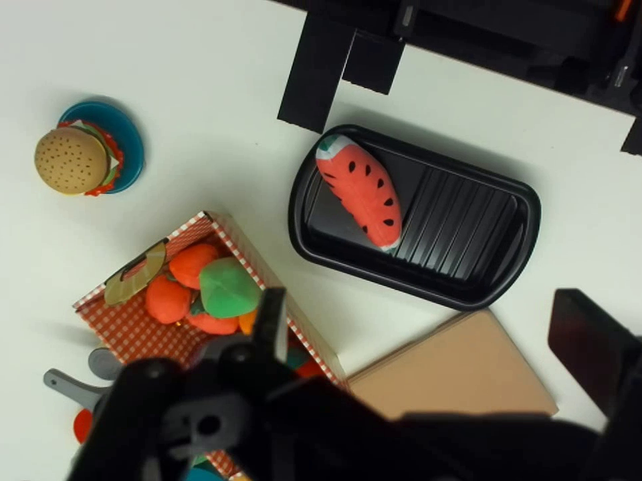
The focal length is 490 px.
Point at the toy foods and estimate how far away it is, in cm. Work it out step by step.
Pixel: (230, 287)
Opposite edges: (219, 258), (238, 316)
Size in pixels = sqrt((238 - 219)^2 + (316 - 258)^2) = 61 px
Physical size ≈ 6.1 cm
Distance = focal length * physical size / size in pixels = 490 * 6.1 / 61 = 49.0 cm
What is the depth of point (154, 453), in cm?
8.7
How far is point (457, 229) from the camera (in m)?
0.531
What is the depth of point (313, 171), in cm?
50.0
